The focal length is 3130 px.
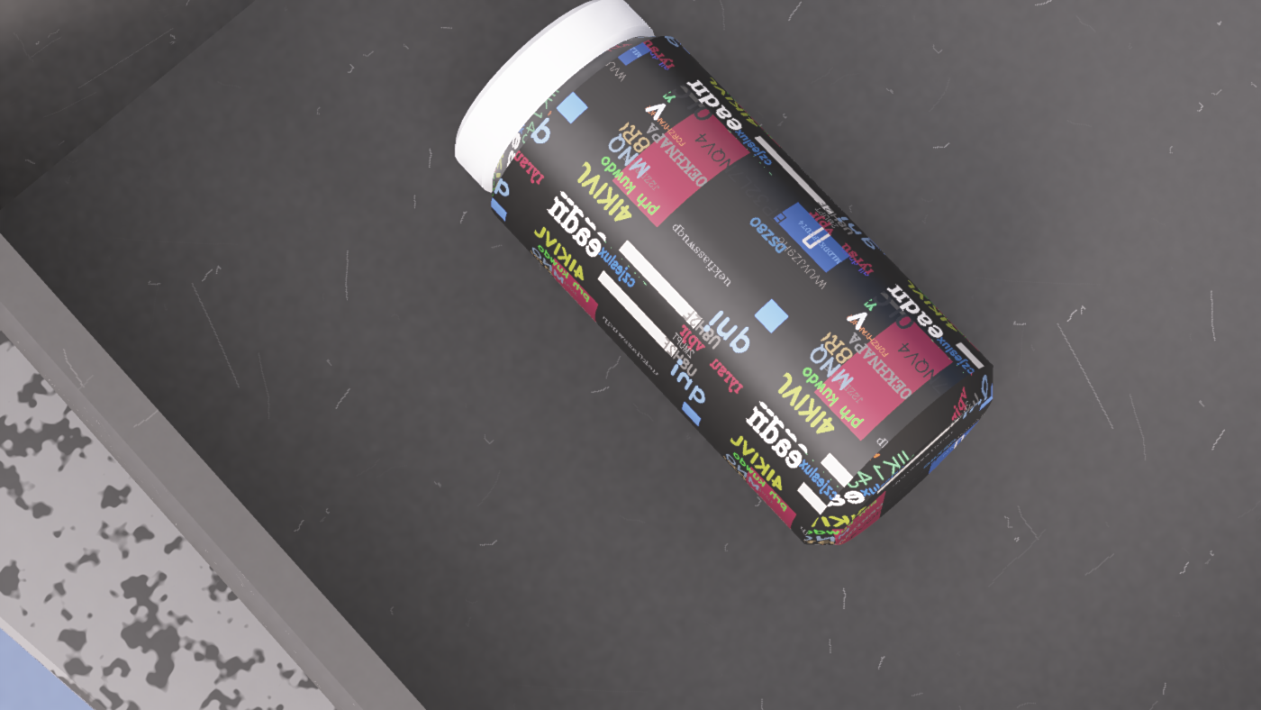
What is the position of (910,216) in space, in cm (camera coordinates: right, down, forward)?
(7.9, -3.9, 88.8)

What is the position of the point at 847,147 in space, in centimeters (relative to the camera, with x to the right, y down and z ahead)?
(6.2, -5.9, 89.3)

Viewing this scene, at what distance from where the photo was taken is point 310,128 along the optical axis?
89.5 cm

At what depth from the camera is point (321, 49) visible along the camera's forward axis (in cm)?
90.2

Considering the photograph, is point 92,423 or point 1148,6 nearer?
point 92,423

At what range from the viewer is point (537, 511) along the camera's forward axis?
865 millimetres

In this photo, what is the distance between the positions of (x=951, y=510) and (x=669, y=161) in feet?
0.427

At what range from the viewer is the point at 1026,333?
34.57 inches

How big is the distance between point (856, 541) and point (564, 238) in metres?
0.119

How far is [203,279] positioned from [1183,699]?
0.296m

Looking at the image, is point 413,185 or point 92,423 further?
point 413,185

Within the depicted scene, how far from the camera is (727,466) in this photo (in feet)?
2.848

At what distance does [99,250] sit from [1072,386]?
0.277 m

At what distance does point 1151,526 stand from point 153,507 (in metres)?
0.276

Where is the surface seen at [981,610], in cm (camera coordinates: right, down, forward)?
(9.6, 7.0, 85.7)

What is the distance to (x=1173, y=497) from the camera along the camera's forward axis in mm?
865

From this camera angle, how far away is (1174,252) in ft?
2.901

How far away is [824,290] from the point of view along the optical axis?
81.1 cm

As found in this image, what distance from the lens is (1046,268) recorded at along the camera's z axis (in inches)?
34.77

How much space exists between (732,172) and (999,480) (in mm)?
121

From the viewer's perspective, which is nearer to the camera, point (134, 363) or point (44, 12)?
point (44, 12)
